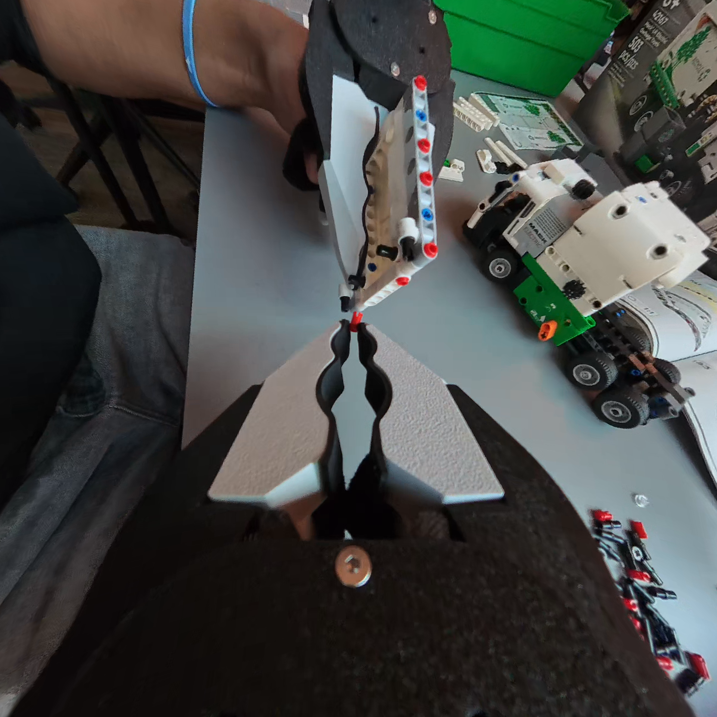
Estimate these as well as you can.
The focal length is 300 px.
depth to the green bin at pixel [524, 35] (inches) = 15
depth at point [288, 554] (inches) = 2
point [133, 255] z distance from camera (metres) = 0.32
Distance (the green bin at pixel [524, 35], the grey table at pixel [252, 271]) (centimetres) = 50
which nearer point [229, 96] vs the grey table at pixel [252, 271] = grey table at pixel [252, 271]
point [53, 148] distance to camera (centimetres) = 105
